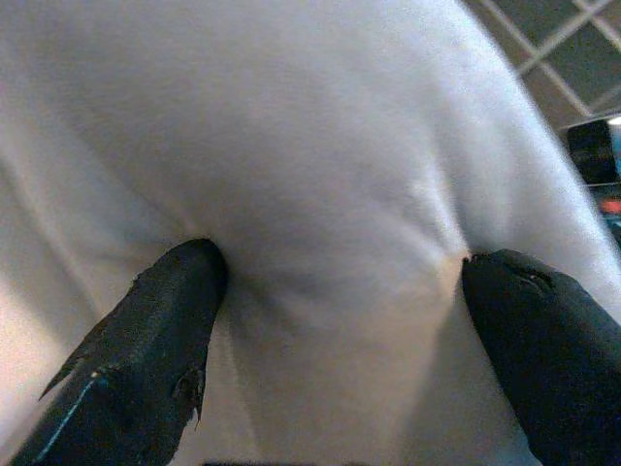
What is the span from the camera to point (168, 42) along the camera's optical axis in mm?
74

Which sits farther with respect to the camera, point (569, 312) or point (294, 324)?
point (294, 324)

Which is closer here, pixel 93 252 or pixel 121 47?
pixel 121 47

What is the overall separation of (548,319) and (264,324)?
2.38 inches

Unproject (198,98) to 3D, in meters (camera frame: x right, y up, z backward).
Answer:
(-0.021, 0.025, -0.074)

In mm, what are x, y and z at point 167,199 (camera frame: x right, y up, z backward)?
(-32, 7, -87)

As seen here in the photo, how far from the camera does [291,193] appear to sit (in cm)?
7.9

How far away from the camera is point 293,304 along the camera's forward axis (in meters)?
0.091

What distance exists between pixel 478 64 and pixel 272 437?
0.104m

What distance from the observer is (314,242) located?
0.084 metres

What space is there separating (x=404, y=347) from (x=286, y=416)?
3.6 cm

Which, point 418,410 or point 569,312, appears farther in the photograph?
point 418,410

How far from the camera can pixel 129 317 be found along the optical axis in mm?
66

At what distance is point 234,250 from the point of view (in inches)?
3.57

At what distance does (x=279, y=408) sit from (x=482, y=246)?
0.215 feet

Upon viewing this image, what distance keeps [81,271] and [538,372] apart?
0.108 meters

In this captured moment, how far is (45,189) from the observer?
0.091 meters

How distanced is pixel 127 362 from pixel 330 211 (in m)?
0.046

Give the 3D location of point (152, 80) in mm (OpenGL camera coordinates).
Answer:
(-30, 29, -74)

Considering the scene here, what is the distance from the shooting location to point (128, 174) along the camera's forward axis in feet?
0.278

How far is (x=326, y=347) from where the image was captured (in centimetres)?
9.2
